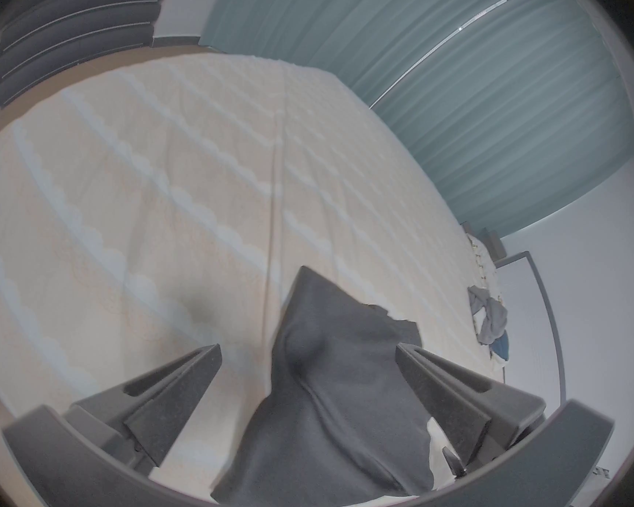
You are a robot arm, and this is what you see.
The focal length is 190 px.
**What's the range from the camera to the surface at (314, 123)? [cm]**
about 34.3 centimeters

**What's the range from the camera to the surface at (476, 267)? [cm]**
about 106.1 centimeters

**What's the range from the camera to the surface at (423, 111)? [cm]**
about 103.3 centimeters

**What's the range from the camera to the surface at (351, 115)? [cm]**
about 56.1 centimeters

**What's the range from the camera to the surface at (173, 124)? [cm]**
about 14.8 centimeters

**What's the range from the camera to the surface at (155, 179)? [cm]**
about 12.2 centimeters

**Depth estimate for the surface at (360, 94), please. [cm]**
about 108.4 centimeters

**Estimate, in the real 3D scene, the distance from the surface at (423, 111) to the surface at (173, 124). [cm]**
about 151.5 centimeters

